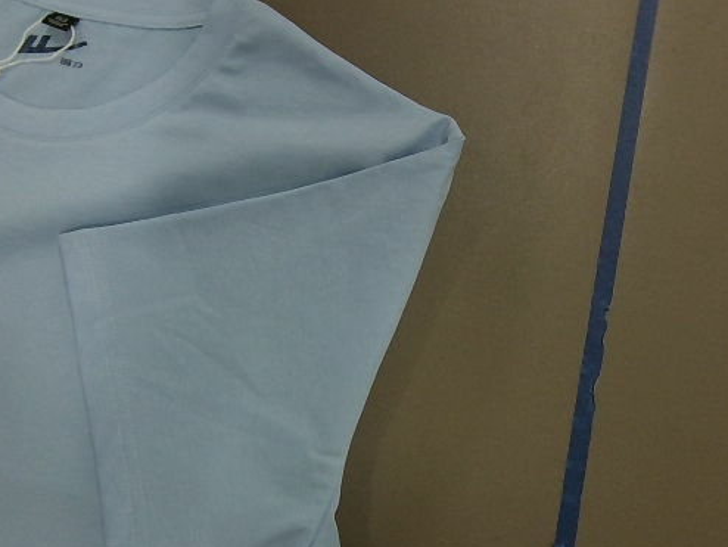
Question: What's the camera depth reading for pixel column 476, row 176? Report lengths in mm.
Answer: ~367 millimetres

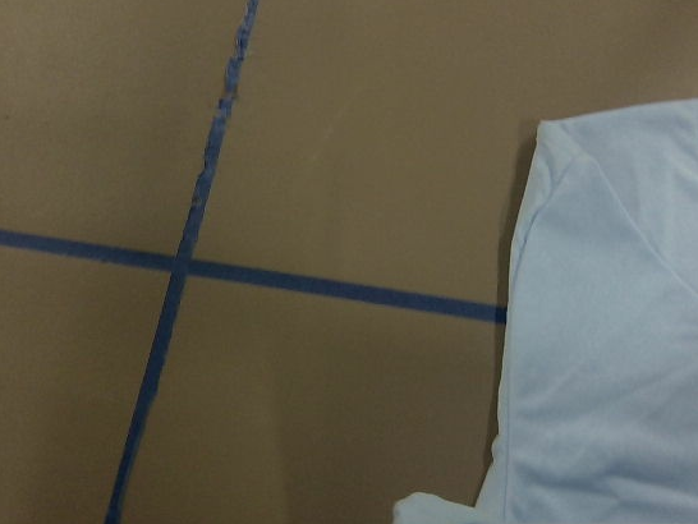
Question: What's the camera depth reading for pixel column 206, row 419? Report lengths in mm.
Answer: ~333 millimetres

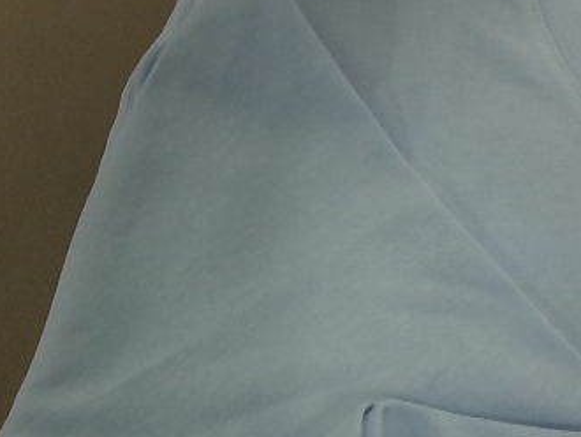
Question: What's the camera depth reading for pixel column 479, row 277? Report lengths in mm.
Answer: ~222 millimetres

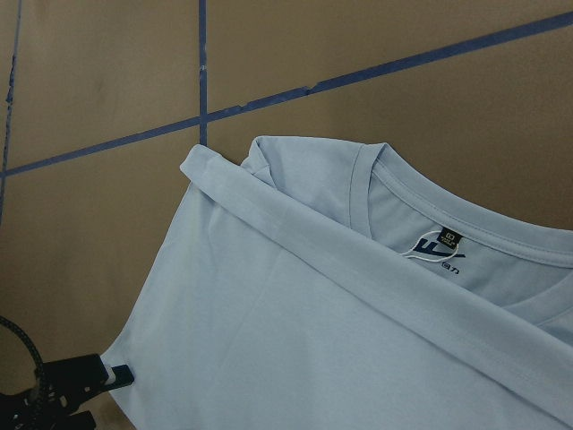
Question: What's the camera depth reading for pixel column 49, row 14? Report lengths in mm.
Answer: ~645 millimetres

